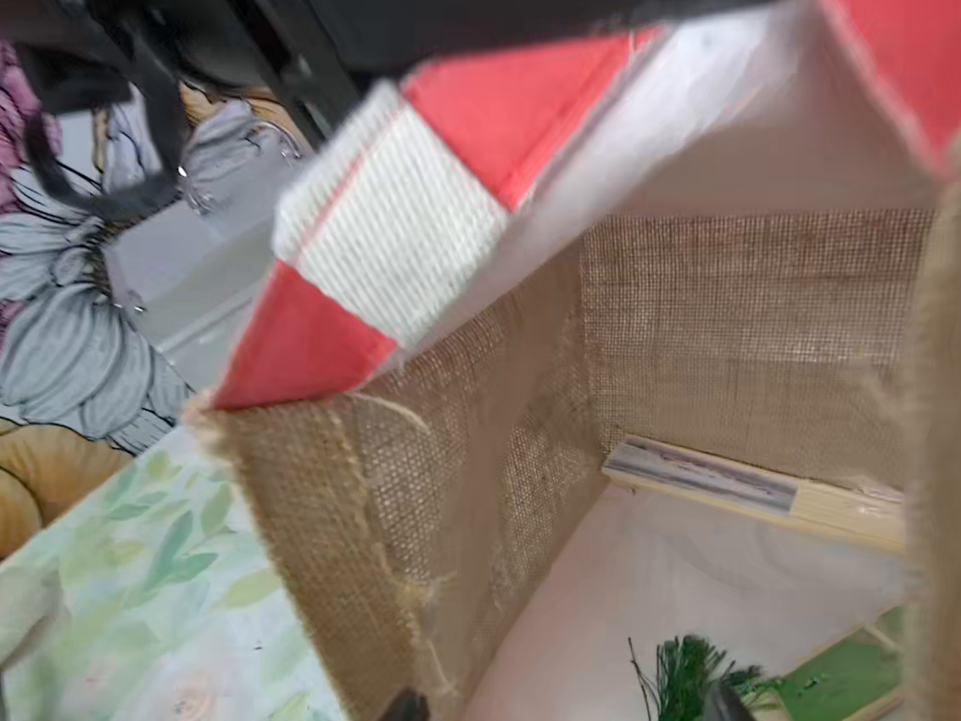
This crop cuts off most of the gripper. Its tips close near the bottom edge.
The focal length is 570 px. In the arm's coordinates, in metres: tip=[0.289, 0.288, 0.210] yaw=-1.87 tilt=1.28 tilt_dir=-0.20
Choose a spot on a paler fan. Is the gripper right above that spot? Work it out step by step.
Paler fan: at (752, 495)
Where the gripper would land: below the image
Error right in the image ≈ 0.053 m
Error up in the image ≈ 0.158 m
Image right, in the arm's axes = (cos(yaw), sin(yaw)) = (cos(-1.87), sin(-1.87)) = (-0.295, -0.956)
Image up, in the arm's axes = (-sin(yaw), cos(yaw)) = (0.956, -0.295)
Move = error right × image right + error up × image up = 0.053 × (-0.295, -0.956) + 0.158 × (0.956, -0.295) = (0.135, -0.097) m
Target = tip + move = (0.289, 0.288) + (0.135, -0.097) = (0.424, 0.191) m
Length of the move = √(0.135² + (-0.097)²) = 0.166 m
Lined up (within 0.02 m)? 0.166 ≥ 0.02, so no
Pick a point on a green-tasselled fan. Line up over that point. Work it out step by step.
Green-tasselled fan: at (822, 693)
Where the gripper would land: below the image
Error right in the image ≈ 0.062 m
Error up in the image ≈ 0.061 m
Image right, in the arm's axes = (cos(yaw), sin(yaw)) = (cos(-1.87), sin(-1.87)) = (-0.295, -0.956)
Image up, in the arm's axes = (-sin(yaw), cos(yaw)) = (0.956, -0.295)
Move = error right × image right + error up × image up = 0.062 × (-0.295, -0.956) + 0.061 × (0.956, -0.295) = (0.040, -0.077) m
Target = tip + move = (0.289, 0.288) + (0.040, -0.077) = (0.329, 0.211) m
Length of the move = √(0.040² + (-0.077)²) = 0.087 m
Lined up already (within 0.02 m)? 0.087 ≥ 0.02, so no
